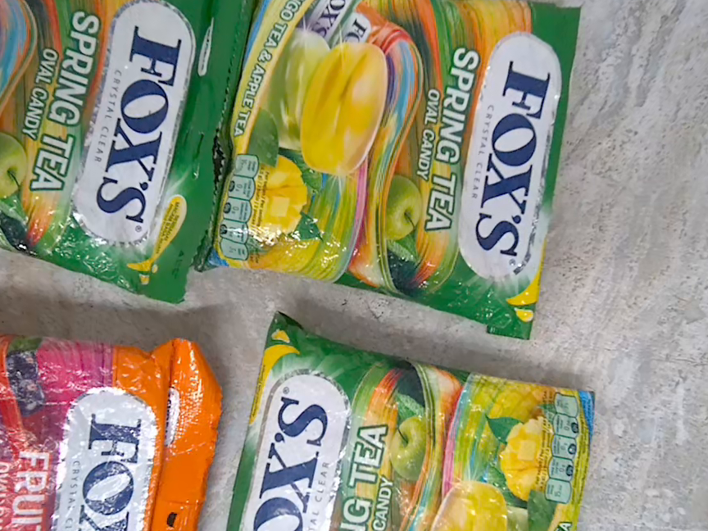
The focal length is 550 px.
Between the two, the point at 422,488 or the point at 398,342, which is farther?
the point at 398,342

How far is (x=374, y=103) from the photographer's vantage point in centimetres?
22.7

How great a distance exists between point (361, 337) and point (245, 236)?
6.9 centimetres

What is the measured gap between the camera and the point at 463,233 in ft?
0.76

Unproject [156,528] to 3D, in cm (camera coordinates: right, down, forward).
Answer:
(-8.1, 10.3, 22.9)

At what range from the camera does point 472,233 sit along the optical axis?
23.4 centimetres

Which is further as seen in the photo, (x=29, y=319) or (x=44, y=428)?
(x=29, y=319)

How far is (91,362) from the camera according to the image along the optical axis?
22.2 cm

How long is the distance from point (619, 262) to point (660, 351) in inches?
1.69

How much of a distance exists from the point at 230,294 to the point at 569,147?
17.1cm

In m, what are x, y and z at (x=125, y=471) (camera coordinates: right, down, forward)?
(-0.093, 0.080, 0.228)

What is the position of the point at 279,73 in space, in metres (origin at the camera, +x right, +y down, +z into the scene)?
(-0.030, -0.072, 0.230)

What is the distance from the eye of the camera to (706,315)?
0.826ft

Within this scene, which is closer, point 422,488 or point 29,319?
point 422,488

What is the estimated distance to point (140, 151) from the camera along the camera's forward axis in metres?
0.24

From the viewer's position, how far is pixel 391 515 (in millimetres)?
220

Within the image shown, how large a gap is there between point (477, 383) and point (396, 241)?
0.218 ft

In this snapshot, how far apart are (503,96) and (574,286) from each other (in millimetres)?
88

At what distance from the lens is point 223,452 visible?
24.9 centimetres

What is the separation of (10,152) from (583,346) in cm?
25.7

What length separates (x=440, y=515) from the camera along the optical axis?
0.726 feet
